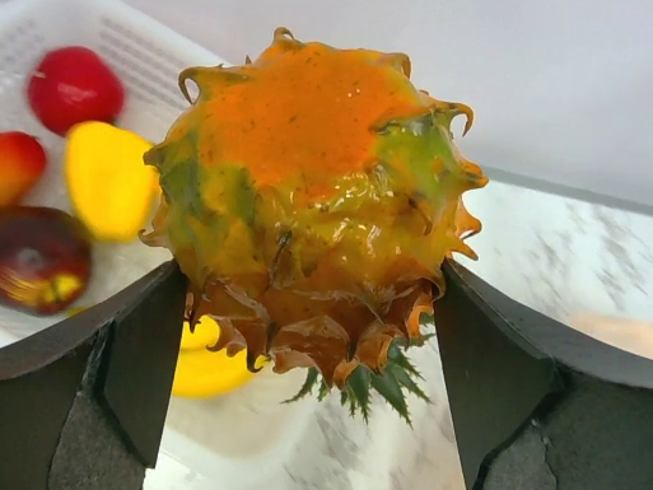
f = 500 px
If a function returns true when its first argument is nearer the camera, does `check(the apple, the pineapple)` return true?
No
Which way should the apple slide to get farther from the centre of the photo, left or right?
Left
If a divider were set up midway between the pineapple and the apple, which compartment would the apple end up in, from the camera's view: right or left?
Left
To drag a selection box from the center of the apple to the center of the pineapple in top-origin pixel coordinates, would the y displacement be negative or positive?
Positive
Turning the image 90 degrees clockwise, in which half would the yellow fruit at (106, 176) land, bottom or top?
Top
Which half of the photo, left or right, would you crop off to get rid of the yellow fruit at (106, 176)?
Left
